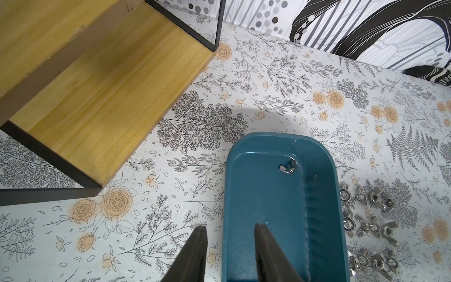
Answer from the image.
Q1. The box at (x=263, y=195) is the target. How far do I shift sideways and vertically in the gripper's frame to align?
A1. 60mm to the right, then 105mm down.

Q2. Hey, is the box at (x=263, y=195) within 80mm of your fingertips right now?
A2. No.

